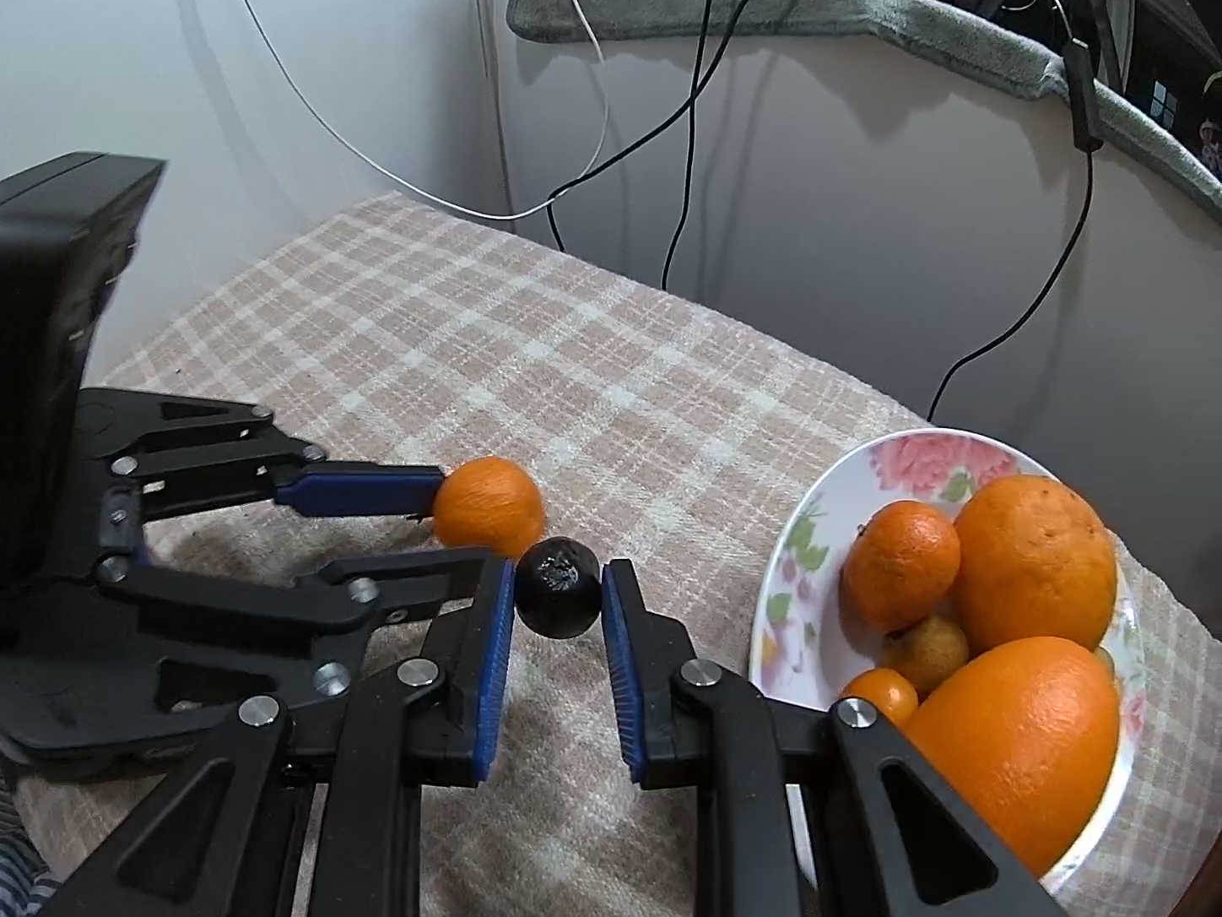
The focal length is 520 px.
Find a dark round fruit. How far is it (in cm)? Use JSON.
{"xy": [558, 588], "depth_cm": 11.3}
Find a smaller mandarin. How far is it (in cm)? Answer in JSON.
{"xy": [900, 566], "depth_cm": 11.1}
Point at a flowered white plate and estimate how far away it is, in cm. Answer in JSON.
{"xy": [919, 453], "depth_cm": 15.1}
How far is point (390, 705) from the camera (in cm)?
6.8
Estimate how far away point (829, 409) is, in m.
0.205
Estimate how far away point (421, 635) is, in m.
0.156
